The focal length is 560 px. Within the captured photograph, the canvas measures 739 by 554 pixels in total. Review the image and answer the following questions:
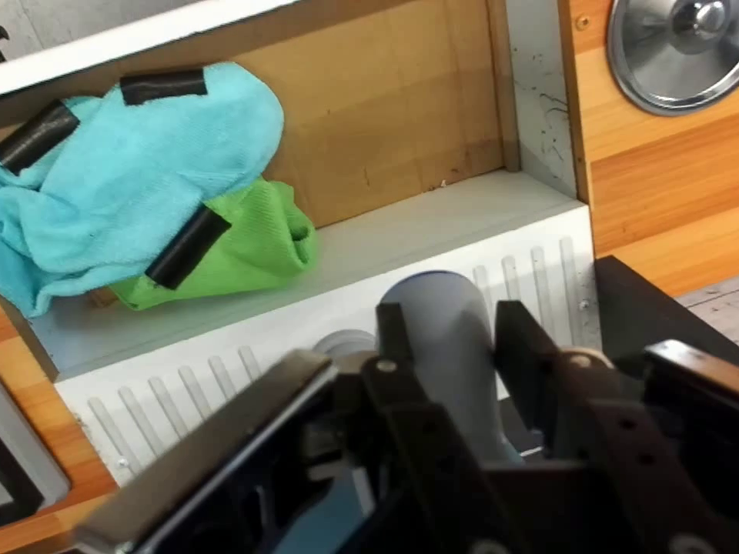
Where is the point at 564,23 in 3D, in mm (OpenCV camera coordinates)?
(101, -131, 294)

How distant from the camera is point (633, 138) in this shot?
0.320 metres

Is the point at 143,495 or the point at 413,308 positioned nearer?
the point at 143,495

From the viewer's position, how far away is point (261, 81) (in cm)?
34.6

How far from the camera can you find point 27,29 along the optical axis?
2.570ft

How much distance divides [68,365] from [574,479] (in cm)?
31.6

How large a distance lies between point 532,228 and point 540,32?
0.110 meters

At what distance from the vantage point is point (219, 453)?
0.312ft

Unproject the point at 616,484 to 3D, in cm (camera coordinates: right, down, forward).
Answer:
(3.6, 3.0, 8.3)

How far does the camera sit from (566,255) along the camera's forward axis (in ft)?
1.127

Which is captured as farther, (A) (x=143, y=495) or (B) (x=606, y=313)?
(B) (x=606, y=313)

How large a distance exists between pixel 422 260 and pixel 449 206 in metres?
0.069

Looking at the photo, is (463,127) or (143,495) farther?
(463,127)

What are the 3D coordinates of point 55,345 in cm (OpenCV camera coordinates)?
(-18.6, 4.0, 33.1)

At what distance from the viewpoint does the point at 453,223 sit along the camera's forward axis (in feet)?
1.188

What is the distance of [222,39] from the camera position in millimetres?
337

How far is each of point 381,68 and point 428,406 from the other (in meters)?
0.307

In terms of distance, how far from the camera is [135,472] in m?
0.348

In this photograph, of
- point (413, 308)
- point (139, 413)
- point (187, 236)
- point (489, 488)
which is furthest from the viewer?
point (139, 413)

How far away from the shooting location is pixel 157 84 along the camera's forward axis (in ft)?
1.084

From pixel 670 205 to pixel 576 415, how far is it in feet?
0.932

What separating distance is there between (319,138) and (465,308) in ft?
0.803

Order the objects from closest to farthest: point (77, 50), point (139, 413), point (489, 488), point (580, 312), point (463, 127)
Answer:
point (489, 488)
point (77, 50)
point (139, 413)
point (580, 312)
point (463, 127)
